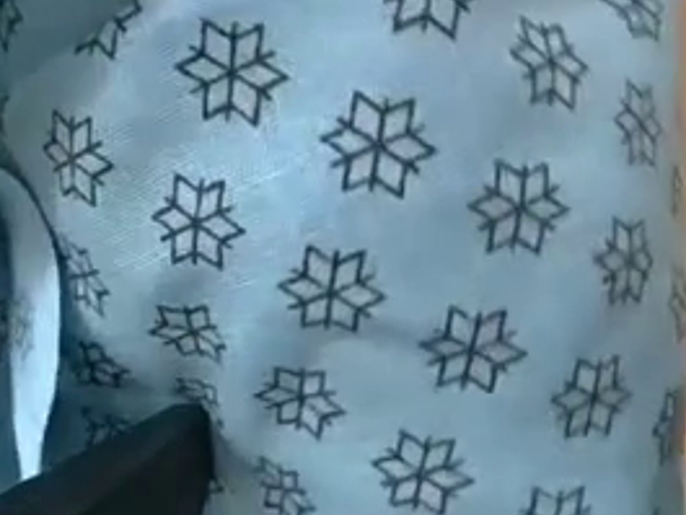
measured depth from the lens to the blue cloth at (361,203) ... 3.7 inches.
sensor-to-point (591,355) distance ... 3.9 inches.
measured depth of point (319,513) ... 4.0 inches.
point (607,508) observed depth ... 4.1 inches.
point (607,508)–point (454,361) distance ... 1.2 inches.
